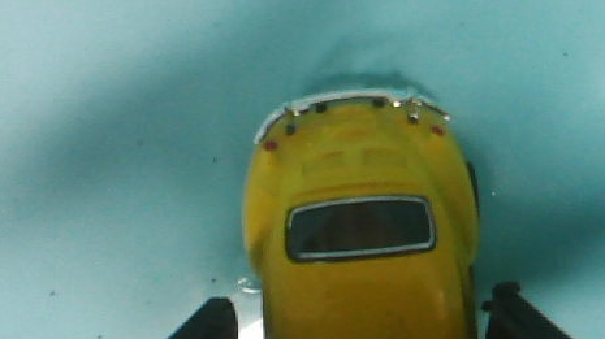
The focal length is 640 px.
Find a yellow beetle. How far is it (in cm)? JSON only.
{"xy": [362, 224], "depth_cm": 11.0}
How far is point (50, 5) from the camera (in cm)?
12.9
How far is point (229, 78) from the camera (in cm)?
13.2
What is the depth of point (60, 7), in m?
0.129
